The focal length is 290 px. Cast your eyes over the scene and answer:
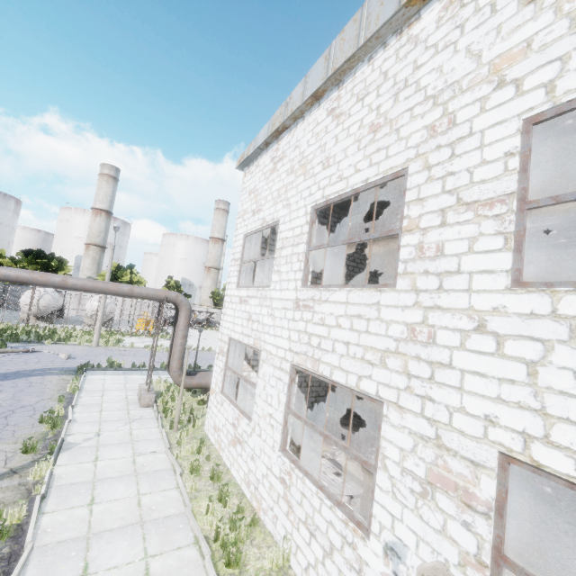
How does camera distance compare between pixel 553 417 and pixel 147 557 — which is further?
pixel 147 557

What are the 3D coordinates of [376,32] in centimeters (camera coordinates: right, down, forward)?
(181, -521, 588)

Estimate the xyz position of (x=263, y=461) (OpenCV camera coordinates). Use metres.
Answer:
(-0.64, 4.48, 7.45)

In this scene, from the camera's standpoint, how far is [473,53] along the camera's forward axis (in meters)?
4.27

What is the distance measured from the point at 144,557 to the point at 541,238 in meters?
15.2

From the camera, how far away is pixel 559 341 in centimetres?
297

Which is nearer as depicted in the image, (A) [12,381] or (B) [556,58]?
(B) [556,58]

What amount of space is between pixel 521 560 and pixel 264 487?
593cm

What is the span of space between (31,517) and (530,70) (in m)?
11.8

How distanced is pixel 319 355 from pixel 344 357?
783 millimetres

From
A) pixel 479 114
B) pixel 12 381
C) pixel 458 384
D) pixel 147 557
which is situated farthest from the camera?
pixel 12 381

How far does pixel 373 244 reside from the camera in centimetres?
1616

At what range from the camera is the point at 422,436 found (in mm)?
4023

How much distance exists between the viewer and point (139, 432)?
10672 millimetres

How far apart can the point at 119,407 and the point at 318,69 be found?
47.9 ft

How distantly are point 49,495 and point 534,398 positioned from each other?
1001 centimetres

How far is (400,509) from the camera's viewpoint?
4121mm

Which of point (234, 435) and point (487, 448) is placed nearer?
point (487, 448)

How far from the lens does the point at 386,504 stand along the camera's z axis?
4.32 metres

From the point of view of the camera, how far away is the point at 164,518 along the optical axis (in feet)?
22.0

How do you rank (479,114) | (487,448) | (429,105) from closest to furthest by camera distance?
1. (487,448)
2. (479,114)
3. (429,105)

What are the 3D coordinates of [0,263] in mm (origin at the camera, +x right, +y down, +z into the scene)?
(-42964, -3698, 43031)

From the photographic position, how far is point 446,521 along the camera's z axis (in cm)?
360
